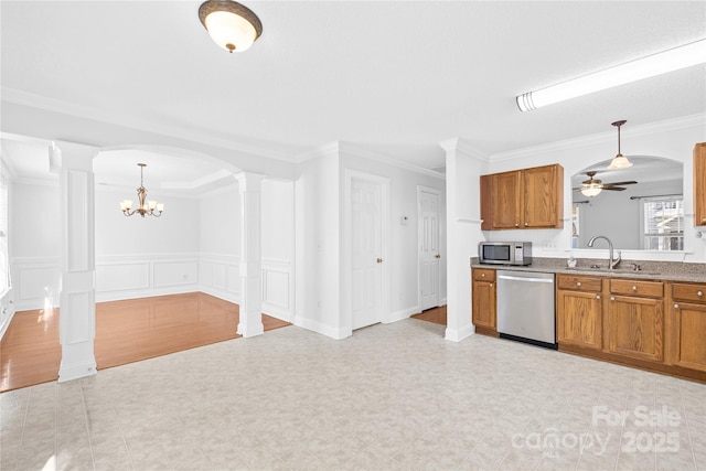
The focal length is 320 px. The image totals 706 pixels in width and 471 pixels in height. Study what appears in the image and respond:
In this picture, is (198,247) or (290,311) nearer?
(290,311)

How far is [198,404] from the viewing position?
8.66 feet

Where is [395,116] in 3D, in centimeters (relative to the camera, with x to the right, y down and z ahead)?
(45, -125, 338)

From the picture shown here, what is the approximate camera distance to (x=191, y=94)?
2855mm

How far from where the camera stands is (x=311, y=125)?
3.62m

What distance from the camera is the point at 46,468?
1913 mm

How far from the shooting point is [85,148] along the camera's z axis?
3.11m

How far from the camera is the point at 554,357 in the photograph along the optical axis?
3570 millimetres

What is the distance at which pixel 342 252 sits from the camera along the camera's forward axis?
4.34 meters

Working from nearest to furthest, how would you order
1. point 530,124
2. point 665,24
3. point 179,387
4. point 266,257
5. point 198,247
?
point 665,24
point 179,387
point 530,124
point 266,257
point 198,247

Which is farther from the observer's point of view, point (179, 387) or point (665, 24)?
point (179, 387)

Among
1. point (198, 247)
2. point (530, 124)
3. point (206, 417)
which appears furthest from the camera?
point (198, 247)

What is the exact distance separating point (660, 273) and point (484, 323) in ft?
6.36

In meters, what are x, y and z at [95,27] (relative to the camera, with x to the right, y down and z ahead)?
(-1.57, -1.27, 1.96)

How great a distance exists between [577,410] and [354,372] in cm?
188

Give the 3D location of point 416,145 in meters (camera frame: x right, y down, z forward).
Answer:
(0.86, -1.23, 4.37)

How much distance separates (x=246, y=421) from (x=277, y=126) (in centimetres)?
291

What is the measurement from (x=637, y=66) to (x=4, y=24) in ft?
13.7

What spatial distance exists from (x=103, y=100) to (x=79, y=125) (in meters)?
0.40

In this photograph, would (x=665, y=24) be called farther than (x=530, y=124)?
No

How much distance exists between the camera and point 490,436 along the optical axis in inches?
86.4

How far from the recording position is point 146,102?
2994 millimetres

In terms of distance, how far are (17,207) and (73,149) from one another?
4621mm
